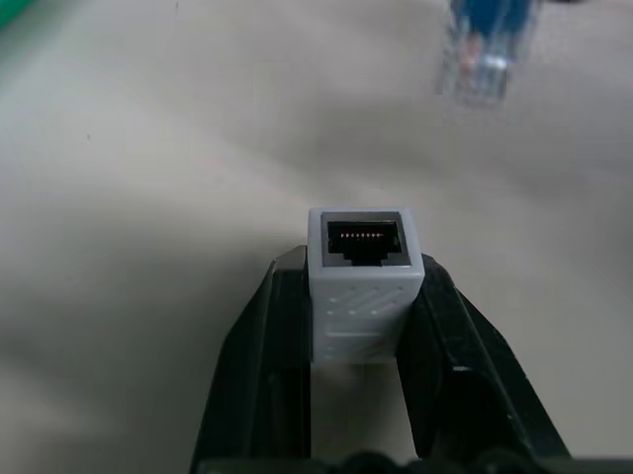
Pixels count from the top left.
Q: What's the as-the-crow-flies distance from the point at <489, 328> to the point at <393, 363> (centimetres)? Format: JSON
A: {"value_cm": 3.0}
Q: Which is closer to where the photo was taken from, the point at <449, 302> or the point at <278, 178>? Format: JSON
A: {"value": "point at <449, 302>"}
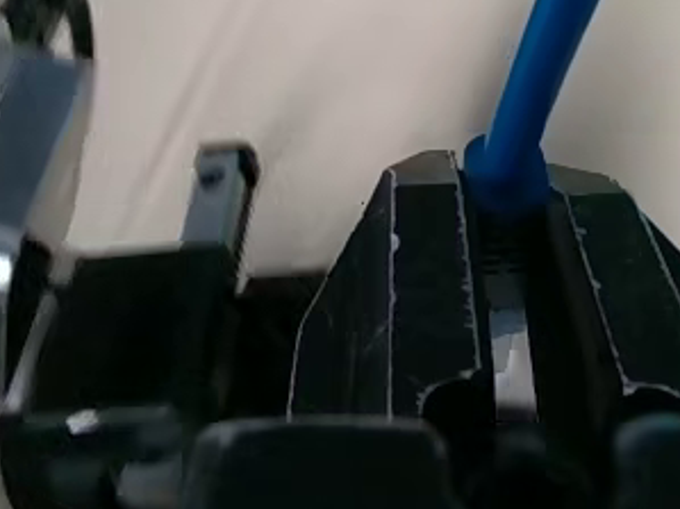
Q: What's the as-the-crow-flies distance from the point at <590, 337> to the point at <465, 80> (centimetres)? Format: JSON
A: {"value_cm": 14.8}
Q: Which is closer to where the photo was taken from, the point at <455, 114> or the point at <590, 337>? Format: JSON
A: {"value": "point at <590, 337>"}
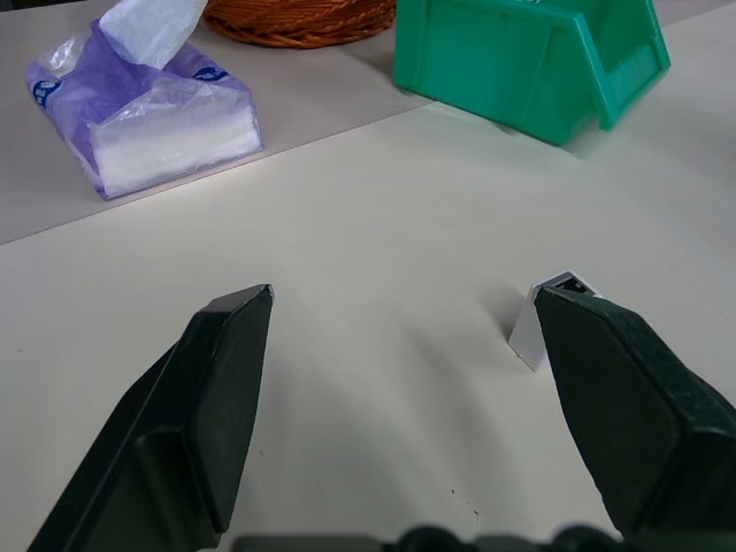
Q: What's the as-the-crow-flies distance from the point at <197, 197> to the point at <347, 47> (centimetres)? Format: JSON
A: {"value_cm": 21.9}
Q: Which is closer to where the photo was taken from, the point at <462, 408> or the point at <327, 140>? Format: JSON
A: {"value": "point at <462, 408>"}
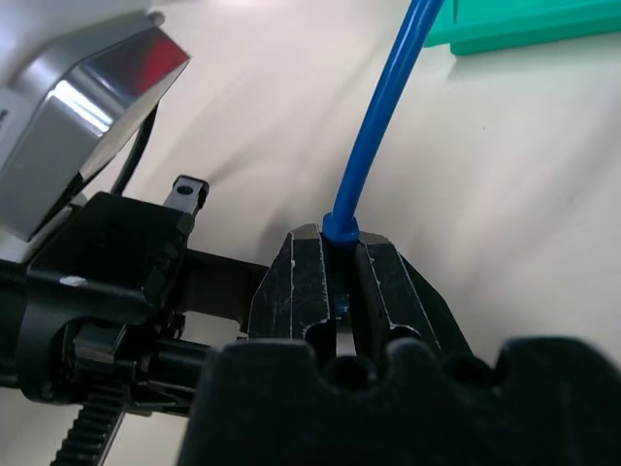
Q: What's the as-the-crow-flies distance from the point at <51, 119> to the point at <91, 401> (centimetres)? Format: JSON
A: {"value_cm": 6.3}
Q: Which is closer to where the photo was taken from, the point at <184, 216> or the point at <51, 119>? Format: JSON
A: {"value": "point at <51, 119>"}
